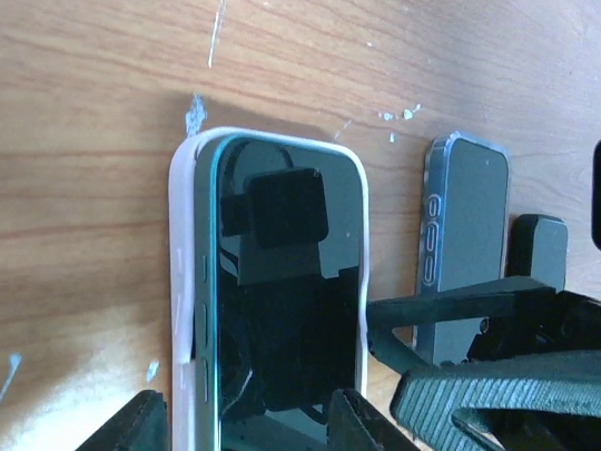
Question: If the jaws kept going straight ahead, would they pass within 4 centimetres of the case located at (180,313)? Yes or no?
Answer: yes

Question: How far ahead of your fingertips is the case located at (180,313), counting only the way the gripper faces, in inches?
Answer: Roughly 1.2 inches ahead of the tips.

